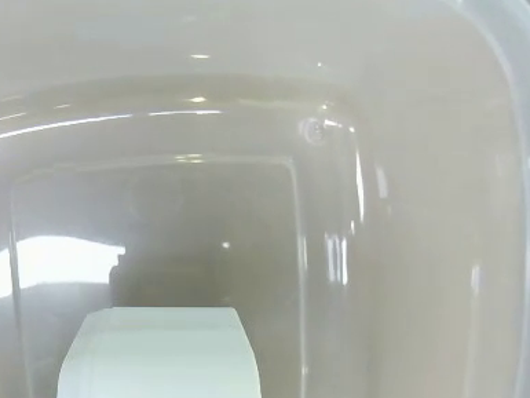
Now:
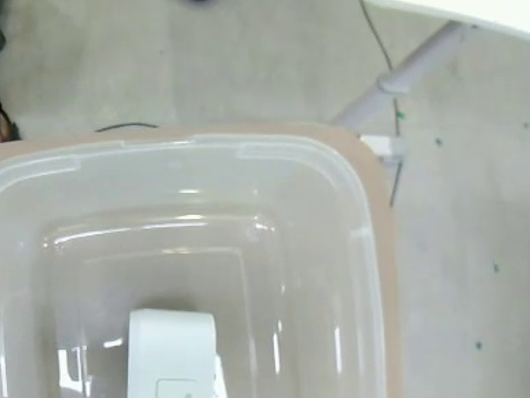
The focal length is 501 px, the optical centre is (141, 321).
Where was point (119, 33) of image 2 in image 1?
out of view
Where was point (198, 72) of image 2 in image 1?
out of view
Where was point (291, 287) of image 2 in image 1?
[374, 229]
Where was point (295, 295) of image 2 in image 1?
[380, 243]
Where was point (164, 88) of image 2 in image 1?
out of view
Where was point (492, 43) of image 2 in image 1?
out of view
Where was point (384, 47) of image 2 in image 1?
out of view
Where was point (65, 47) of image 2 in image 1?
out of view
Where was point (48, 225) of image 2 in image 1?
out of view
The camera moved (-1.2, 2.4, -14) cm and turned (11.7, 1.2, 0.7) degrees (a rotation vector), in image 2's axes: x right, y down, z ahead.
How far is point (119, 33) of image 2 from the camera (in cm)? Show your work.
Match in image 1: out of view, so can't triangulate
Depth ≈ 122.1 cm
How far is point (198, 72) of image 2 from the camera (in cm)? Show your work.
Match in image 1: out of view, so can't triangulate
Depth ≈ 123.2 cm
